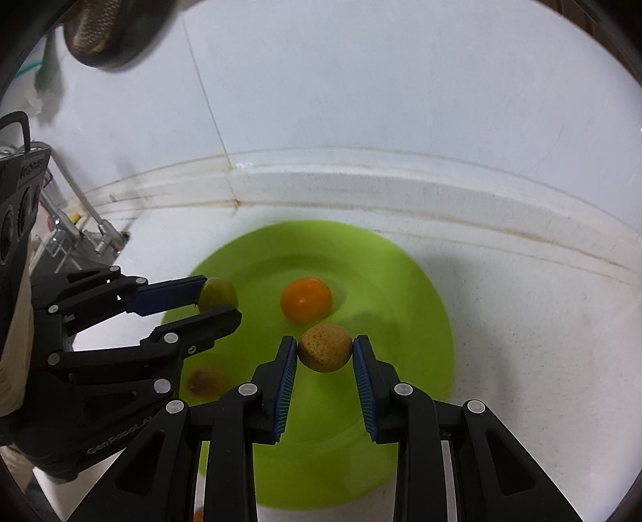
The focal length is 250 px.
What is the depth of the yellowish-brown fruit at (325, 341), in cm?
11.7
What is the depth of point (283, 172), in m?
0.228
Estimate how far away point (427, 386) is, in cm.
12.5
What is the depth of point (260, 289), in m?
0.192
